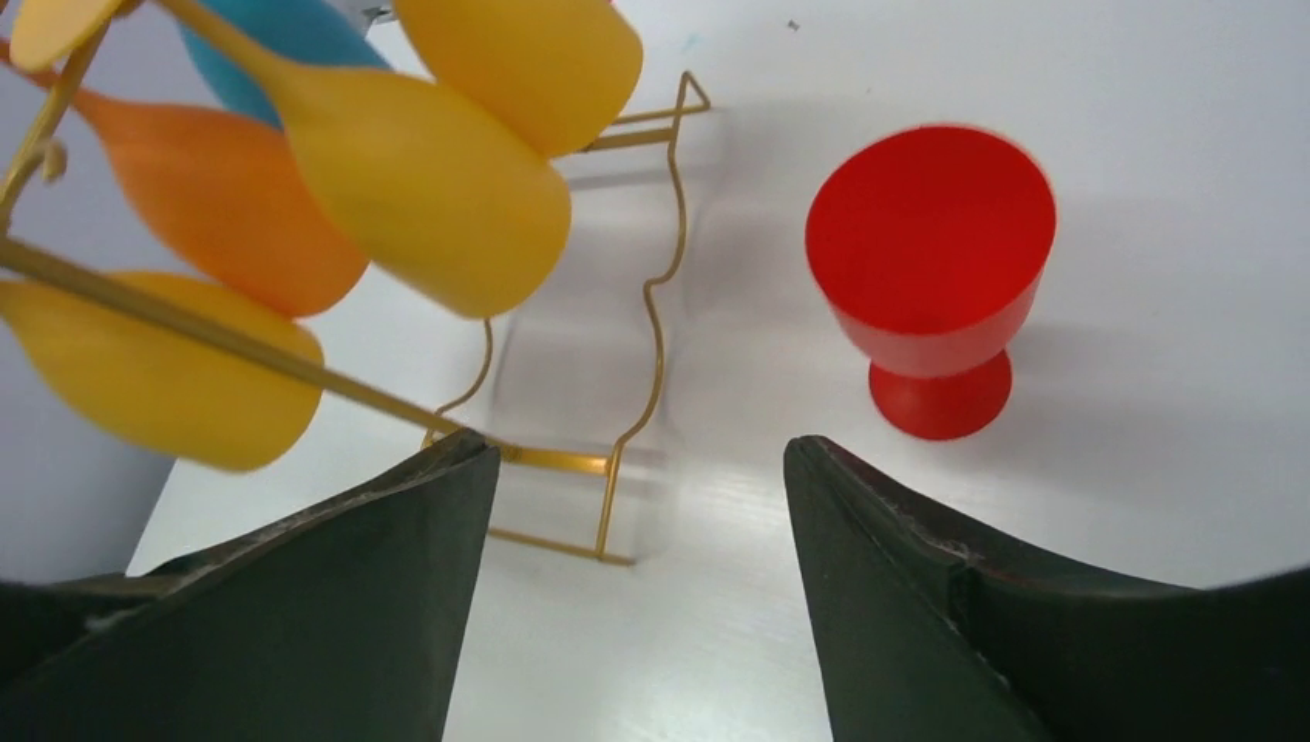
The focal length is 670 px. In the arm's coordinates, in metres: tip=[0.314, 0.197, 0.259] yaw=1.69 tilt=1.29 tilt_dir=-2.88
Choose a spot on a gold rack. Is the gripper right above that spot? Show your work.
Gold rack: at (42, 155)
Going straight down, the gripper lands at: (848, 561)
Error right in the image ~ -0.121 m
Error up in the image ~ 0.067 m
Image right, in the arm's axes = (cos(yaw), sin(yaw)) = (cos(1.69), sin(1.69)) = (-0.119, 0.993)
Image up, in the arm's axes = (-sin(yaw), cos(yaw)) = (-0.993, -0.119)
Move = error right * image right + error up * image up = -0.121 * (-0.119, 0.993) + 0.067 * (-0.993, -0.119) = (-0.052, -0.128) m
Target = tip + move = (0.314, 0.197) + (-0.052, -0.128) = (0.262, 0.069) m
Distance to move = sqrt((-0.052)**2 + (-0.128)**2) = 0.138 m
Lined up (within 0.02 m)? 0.138 >= 0.02, so no
